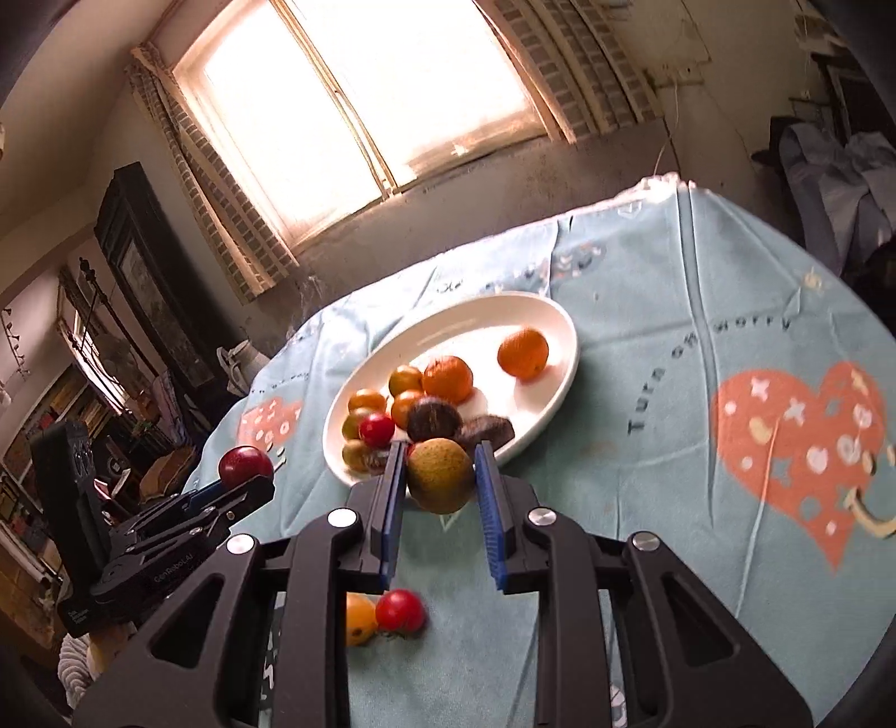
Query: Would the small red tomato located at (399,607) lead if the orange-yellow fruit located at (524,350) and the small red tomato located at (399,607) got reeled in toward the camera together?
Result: yes
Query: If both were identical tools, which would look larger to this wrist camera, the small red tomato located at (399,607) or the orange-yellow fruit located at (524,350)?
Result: the small red tomato
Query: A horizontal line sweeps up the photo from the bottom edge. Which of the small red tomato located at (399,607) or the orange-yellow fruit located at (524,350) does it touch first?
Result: the small red tomato
